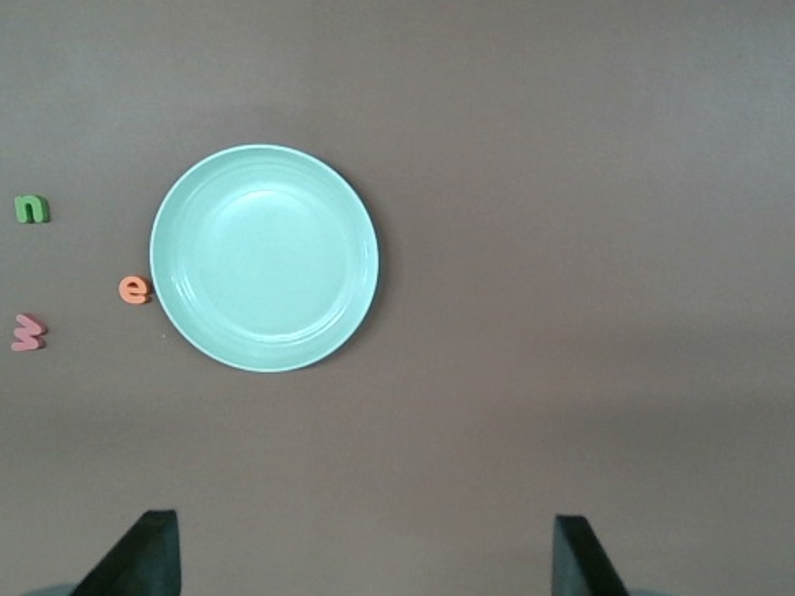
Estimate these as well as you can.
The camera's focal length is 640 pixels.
Am I to the right of the green plate at 264,260, meaning I should slide left? Answer in JSON. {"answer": true}
Determine if the end effector, advanced 100 cm along its pointing direction, would still be short of the green plate at 264,260. Answer in JSON. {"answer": false}
